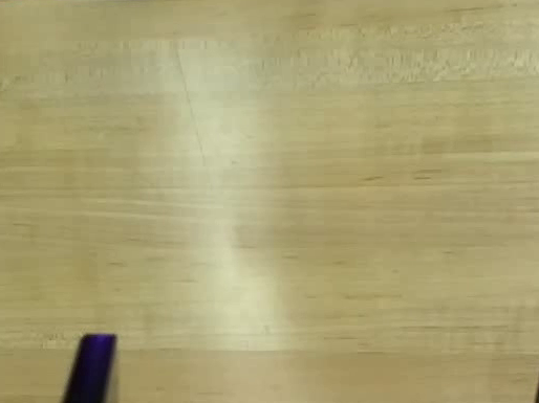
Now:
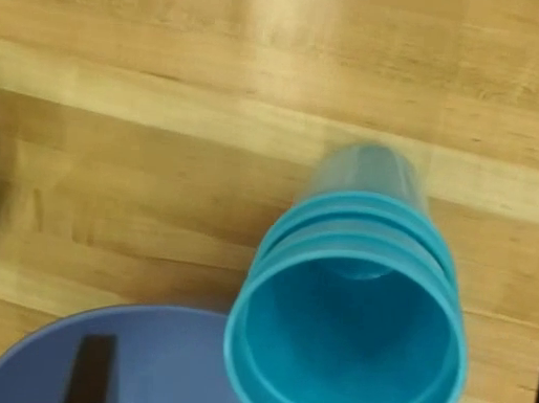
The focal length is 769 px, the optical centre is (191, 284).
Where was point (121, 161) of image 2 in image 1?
out of view
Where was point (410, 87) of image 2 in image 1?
out of view
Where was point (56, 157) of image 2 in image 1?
out of view
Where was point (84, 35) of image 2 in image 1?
out of view
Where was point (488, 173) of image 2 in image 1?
out of view
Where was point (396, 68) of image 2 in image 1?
out of view
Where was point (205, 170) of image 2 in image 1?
out of view
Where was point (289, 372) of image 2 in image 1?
out of view
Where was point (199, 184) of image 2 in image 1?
out of view
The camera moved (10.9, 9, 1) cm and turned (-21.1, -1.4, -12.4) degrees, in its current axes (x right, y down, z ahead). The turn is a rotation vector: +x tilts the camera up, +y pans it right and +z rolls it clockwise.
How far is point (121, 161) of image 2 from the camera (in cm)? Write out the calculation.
In image 1: out of view, so can't triangulate
Depth by eye ≈ 42.5 cm
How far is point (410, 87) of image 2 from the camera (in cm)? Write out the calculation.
In image 1: out of view, so can't triangulate
Depth by eye ≈ 37.2 cm
